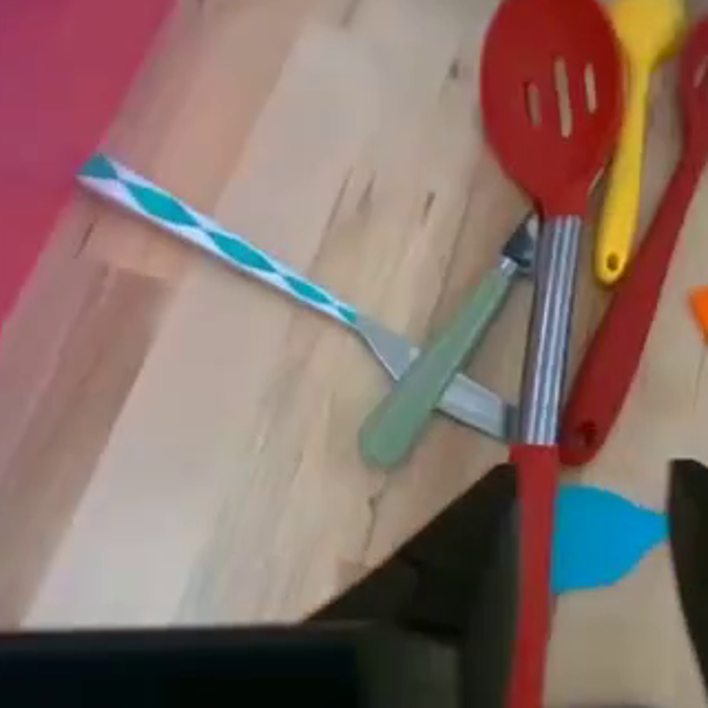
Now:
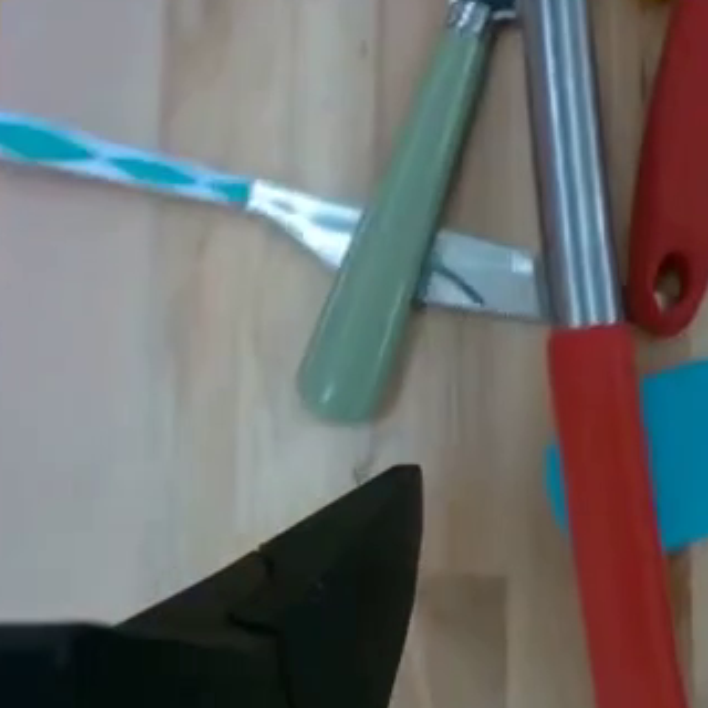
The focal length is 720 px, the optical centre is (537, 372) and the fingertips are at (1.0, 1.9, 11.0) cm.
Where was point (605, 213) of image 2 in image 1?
[559, 387]
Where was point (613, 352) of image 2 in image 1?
[548, 465]
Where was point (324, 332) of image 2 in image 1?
[380, 412]
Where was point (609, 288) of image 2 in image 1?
[553, 429]
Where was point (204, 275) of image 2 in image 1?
[311, 358]
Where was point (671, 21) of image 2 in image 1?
[612, 302]
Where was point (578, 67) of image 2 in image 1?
[563, 305]
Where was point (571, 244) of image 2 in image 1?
[538, 399]
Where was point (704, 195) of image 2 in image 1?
[611, 396]
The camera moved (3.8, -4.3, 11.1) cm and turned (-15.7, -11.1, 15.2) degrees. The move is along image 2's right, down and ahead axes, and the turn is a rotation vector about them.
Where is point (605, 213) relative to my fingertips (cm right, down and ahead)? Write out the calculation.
In image 1: (559, 387)
Lens distortion: small
Corrected for the turn = (559, 387) rotated by (15.7, 11.1, -15.2) degrees = (680, 159)
Shift in x = 680 - 605 = 75 px
Pixels from centre = 680 - 537 = 143 px
Depth = (focal length * move right - pixels from centre * move ahead) / shift = (720 * 3.8 - 143 * 11.1) / 75 = (2736 - 1587.3) / 75 = 1148.7 / 75 = 15.3 cm
Right of the camera = (x - centre x) * depth / focal length = (605 - 537) * 15.3 / 720 = 1.4 cm
Down from the camera = (y - centre y) * depth / focal length = (213 - 372) * 15.3 / 720 = -3.4 cm
Offset = (right, down, depth) - fingertips = (1.4, -3.4, 15.3) - (1.0, 1.9, 11.0) = (0.4, -5.3, 4.3) cm
If I closed now, would that point be between the fingertips? no
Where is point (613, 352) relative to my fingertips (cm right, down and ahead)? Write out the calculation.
In image 1: (548, 465)
Lens distortion: small
Corrected for the turn = (548, 465) rotated by (15.7, 11.1, -15.2) degrees = (687, 243)
Shift in y = 243 - 352 = -109 px
Pixels from centre = 243 - 372 = -129 px
Depth = (focal length * move down - pixels from centre * move ahead) / shift = (720 * (-4.3) - (-129) * 11.1) / (-109) = (-3096 - (-1431.9)) / (-109) = -1664.1 / (-109) = 15.3 cm
Right of the camera = (x - centre x) * depth / focal length = (613 - 537) * 15.3 / 720 = 1.6 cm
Down from the camera = (y - centre y) * depth / focal length = (352 - 372) * 15.3 / 720 = -0.4 cm
Offset = (right, down, depth) - fingertips = (1.6, -0.4, 15.3) - (1.0, 1.9, 11.0) = (0.6, -2.3, 4.3) cm
If I closed now, would that point be between the fingertips? no
